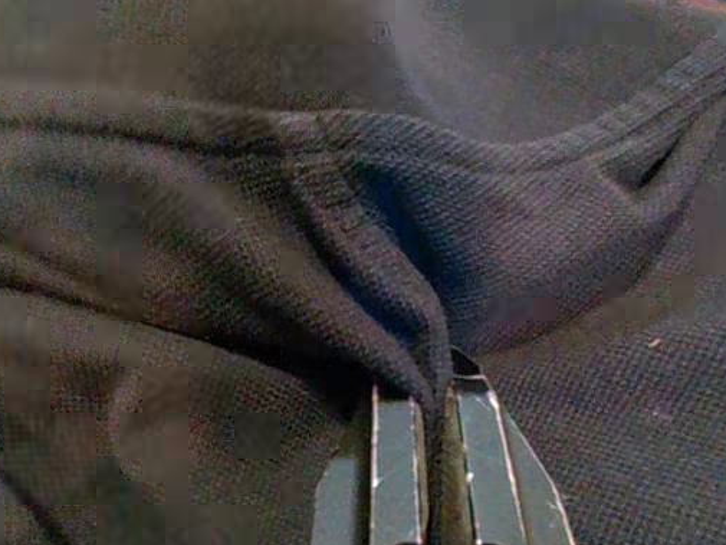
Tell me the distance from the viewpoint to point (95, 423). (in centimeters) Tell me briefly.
Point (95, 423) appears at a camera distance of 10.0cm.
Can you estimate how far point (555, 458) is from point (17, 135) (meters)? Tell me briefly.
A string stretched from point (17, 135) to point (555, 458) would measure 0.097m.
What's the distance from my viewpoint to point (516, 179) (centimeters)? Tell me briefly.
The estimated depth of point (516, 179) from the camera is 9.5cm.
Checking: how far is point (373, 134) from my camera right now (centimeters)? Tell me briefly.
Point (373, 134) appears at a camera distance of 8.2cm.
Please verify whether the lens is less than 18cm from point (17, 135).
Yes.
